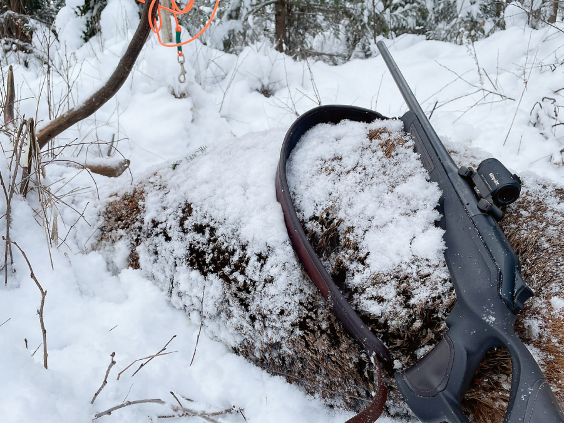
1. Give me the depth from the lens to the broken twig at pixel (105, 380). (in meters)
0.745 m
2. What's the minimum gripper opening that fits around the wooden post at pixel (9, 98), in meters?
0.027 m
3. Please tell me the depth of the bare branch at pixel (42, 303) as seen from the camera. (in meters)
0.805 m
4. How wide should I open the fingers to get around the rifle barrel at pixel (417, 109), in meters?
0.019 m
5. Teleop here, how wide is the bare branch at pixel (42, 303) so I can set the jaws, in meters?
0.006 m
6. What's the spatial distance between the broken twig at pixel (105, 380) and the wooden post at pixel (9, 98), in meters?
1.013 m
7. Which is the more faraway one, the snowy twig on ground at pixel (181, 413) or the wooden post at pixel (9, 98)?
The wooden post
